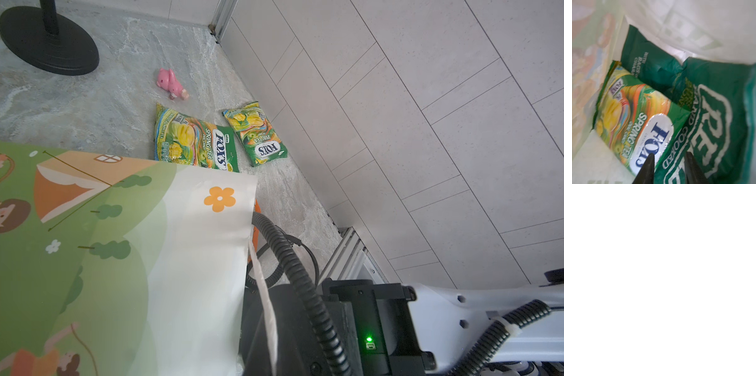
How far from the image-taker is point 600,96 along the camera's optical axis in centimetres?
20.0

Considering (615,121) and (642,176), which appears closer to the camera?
(642,176)

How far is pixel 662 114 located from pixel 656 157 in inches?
2.18

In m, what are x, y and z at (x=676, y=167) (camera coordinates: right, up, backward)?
(0.017, -0.095, -0.132)

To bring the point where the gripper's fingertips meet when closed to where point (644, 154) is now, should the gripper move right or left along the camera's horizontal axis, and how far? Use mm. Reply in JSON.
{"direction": "left", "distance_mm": 32}

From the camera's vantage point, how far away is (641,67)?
0.19m

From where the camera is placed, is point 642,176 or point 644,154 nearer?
point 642,176

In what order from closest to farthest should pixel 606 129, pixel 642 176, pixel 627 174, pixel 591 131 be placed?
pixel 642 176 < pixel 627 174 < pixel 606 129 < pixel 591 131

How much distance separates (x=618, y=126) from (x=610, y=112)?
28 millimetres

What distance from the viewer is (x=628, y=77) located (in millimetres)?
175

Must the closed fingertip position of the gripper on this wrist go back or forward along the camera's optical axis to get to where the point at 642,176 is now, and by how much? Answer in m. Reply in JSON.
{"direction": "back", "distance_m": 0.029}

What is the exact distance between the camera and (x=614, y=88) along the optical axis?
179 mm

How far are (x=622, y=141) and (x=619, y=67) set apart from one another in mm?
118

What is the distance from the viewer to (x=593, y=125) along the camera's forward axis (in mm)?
212

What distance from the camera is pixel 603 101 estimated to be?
7.55 inches

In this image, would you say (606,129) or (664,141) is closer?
(664,141)

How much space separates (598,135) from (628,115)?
0.10 m

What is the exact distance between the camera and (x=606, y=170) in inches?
6.12

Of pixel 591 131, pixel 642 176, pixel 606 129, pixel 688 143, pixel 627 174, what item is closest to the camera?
pixel 642 176

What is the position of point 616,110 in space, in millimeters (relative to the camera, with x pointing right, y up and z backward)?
(-76, -29, -171)

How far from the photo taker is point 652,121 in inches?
5.52

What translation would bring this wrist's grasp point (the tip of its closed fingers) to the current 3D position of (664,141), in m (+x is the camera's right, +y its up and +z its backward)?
(-0.003, -0.006, -0.045)

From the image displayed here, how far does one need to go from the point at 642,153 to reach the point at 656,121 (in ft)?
0.16

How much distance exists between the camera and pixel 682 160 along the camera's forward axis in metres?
0.13

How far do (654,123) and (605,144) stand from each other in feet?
0.39

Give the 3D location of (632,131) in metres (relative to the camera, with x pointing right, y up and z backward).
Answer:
(-0.047, -0.055, -0.152)

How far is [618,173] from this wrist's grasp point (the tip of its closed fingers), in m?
0.12
